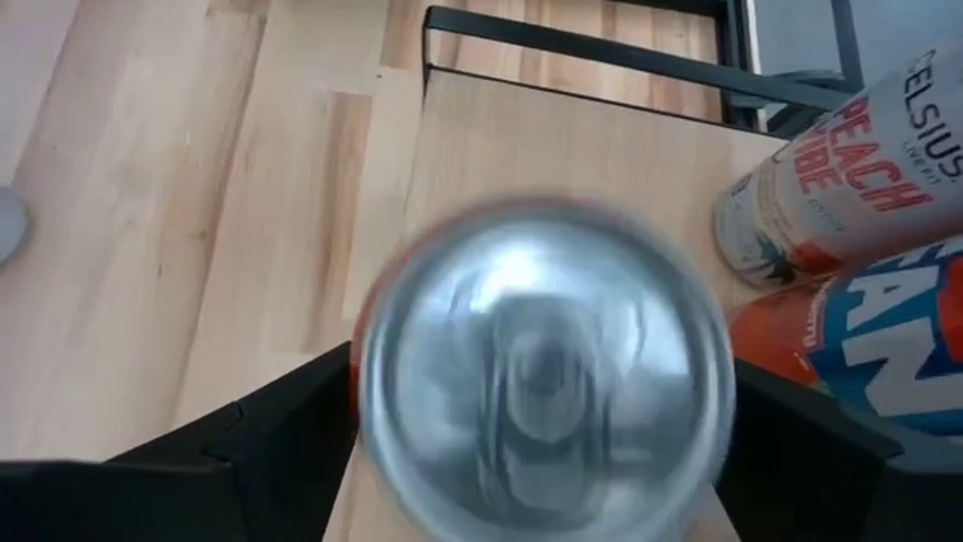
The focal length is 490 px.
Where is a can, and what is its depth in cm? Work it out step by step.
Position in the image: (543, 354)
Endpoints: (357, 369), (732, 369)
Apparent span = 732 - 357 = 375 px
Actual span: about 6.0 cm
Depth = focal length * actual span / apparent span = 490 * 6.0 / 375 = 7.8 cm
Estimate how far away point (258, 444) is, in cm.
6.5
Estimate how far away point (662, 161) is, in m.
0.229
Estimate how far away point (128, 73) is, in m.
0.361
